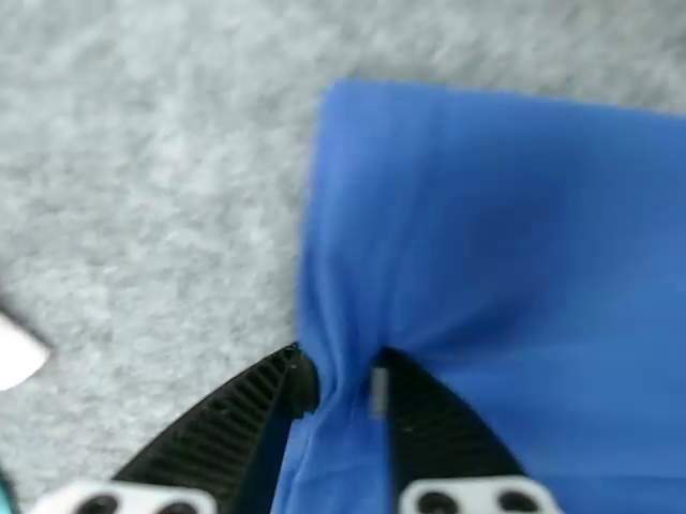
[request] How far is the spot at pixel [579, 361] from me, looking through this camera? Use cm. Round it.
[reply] 9 cm
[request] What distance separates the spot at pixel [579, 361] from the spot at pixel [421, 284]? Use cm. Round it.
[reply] 4 cm
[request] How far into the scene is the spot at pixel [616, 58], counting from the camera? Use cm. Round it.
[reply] 6 cm
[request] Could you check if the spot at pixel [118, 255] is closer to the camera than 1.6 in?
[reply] No
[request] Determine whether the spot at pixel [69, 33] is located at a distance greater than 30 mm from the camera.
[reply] Yes
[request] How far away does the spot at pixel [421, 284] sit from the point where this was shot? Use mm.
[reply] 86 mm
